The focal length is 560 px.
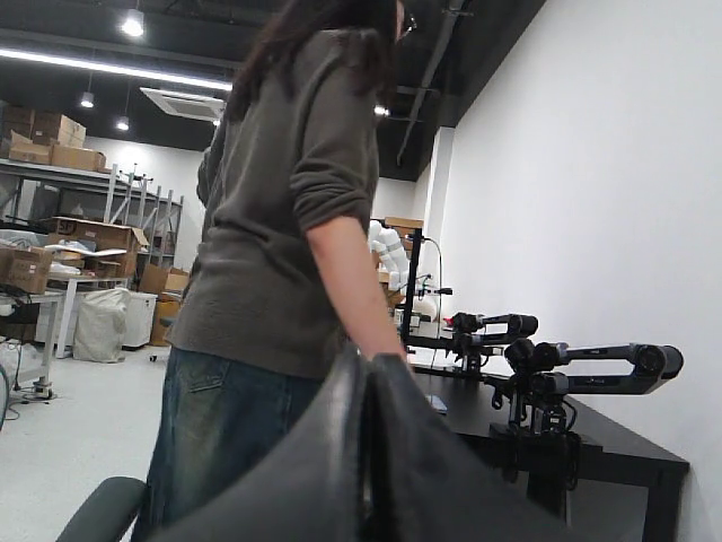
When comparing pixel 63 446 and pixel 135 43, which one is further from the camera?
pixel 135 43

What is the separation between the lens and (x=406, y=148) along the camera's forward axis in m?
7.499

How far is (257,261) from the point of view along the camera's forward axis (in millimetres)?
915

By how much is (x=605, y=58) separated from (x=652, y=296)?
1043mm

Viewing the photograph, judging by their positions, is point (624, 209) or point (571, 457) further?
point (624, 209)

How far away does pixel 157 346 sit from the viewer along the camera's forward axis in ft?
18.171

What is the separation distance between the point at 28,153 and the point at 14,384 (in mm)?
3822

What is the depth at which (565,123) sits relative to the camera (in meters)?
2.481

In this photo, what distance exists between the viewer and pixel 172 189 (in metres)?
6.901

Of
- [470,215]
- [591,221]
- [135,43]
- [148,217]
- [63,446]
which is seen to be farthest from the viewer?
[148,217]

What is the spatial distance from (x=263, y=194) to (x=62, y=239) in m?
5.043

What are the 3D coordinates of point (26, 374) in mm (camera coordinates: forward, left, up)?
(3479, 2074, -790)

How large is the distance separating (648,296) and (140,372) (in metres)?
3.948

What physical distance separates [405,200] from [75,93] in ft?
14.089

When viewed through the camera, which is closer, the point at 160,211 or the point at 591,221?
the point at 591,221

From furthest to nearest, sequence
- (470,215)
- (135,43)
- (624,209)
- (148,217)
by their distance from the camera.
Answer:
1. (148,217)
2. (135,43)
3. (470,215)
4. (624,209)

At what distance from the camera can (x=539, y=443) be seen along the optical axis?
1.319 metres

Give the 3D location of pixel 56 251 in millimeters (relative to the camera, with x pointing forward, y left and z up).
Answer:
(4741, 2571, -39)

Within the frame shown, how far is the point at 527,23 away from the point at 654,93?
1.849 m

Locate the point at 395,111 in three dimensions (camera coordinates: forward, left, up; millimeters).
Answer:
(6554, -394, 1592)

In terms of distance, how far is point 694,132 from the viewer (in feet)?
4.934

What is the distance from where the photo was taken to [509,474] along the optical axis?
4.260 ft

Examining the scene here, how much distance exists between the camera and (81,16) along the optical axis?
5325 millimetres
